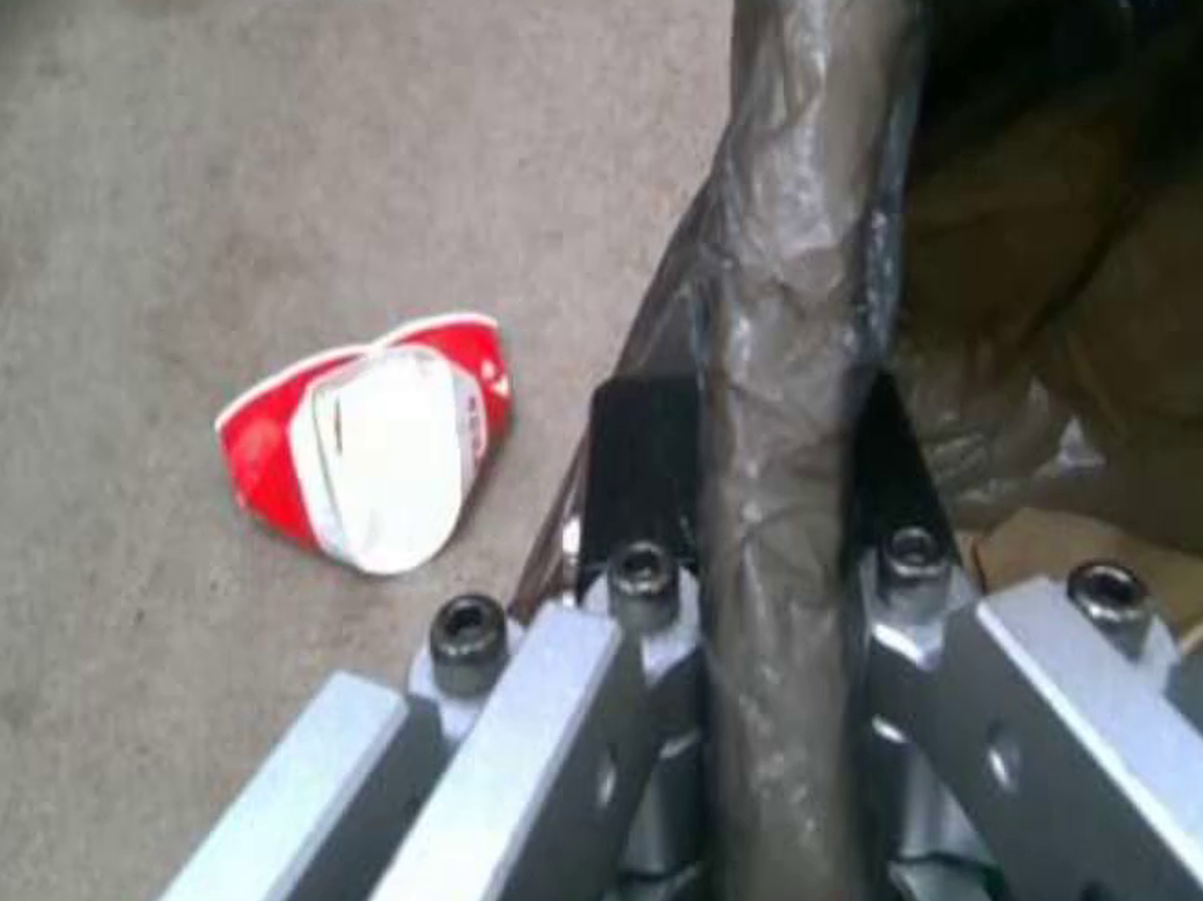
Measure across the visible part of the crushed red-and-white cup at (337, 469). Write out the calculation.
True size ≈ 14.7 cm
Edges: (240, 502), (509, 413)
Apparent size = √((509 − 240)² + (502 − 413)²) = 283 px
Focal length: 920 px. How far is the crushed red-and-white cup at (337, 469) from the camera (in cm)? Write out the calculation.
Depth = focal length × true size ÷ apparent size = 920 × 14.7 ÷ 283 = 47.8 cm
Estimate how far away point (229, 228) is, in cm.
61.1
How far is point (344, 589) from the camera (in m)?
0.482
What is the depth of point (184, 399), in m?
0.533
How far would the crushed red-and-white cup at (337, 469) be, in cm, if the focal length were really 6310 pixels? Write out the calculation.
Depth = focal length × true size ÷ apparent size = 6310 × 14.7 ÷ 283 = 327.8 cm
